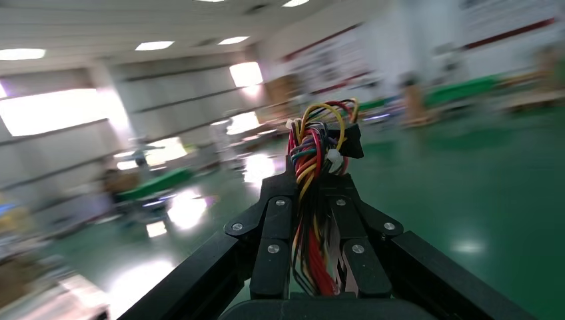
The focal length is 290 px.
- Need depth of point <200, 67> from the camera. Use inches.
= 236.5
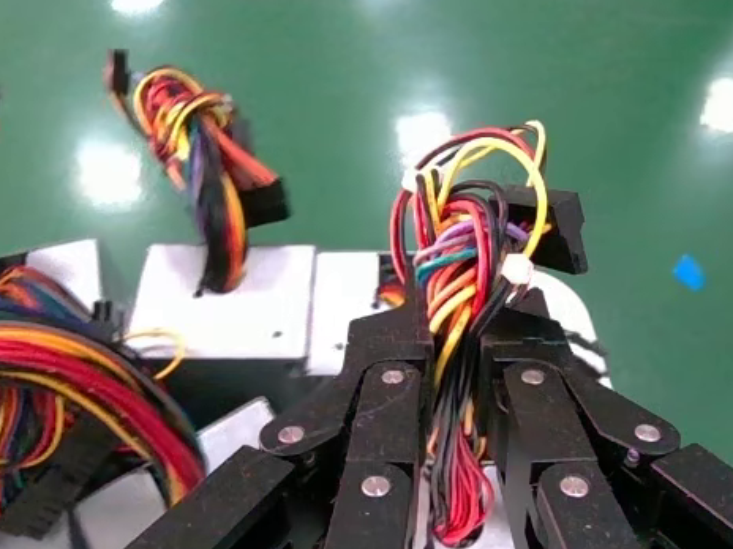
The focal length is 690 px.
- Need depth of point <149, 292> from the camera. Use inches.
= 12.9
